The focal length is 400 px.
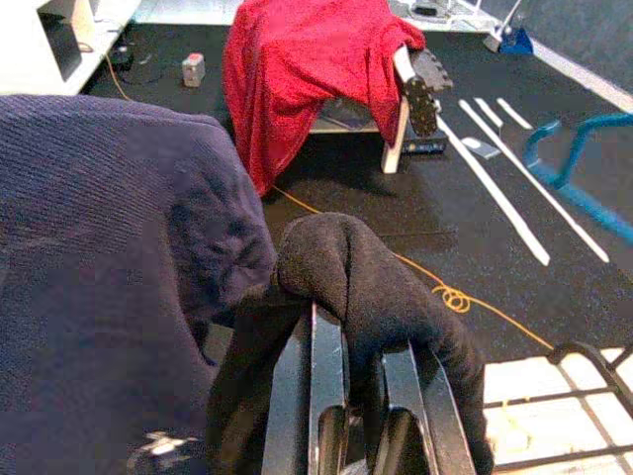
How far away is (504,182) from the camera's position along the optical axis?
4.702 feet

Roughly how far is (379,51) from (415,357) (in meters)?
1.097

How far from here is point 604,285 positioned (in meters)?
1.120

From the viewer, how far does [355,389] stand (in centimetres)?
8.0

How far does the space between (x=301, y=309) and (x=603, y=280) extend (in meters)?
1.315

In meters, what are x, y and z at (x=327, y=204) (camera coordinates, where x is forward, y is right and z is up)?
(1.287, 0.027, 0.103)

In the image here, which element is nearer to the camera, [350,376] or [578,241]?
[350,376]

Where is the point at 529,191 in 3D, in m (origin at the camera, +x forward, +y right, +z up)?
(1.404, 0.730, 0.157)

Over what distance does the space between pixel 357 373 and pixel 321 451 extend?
0.019m

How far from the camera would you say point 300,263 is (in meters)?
0.093

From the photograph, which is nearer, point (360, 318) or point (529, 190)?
point (360, 318)

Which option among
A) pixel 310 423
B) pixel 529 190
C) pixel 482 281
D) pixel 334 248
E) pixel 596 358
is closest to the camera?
pixel 310 423

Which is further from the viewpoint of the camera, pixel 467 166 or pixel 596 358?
pixel 467 166

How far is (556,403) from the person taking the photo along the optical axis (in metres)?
0.873

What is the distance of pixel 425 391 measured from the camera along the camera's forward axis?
0.070m

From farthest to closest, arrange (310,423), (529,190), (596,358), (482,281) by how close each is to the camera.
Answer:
1. (529,190)
2. (482,281)
3. (596,358)
4. (310,423)

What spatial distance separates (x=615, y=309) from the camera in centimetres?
106.3

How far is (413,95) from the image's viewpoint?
0.989 metres

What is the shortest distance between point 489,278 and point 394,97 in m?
0.549

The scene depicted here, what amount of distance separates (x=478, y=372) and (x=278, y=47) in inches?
42.26

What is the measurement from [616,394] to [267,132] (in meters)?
0.967

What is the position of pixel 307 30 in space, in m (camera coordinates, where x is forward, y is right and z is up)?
(1.088, -0.033, 0.556)

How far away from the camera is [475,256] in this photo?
3.814 feet
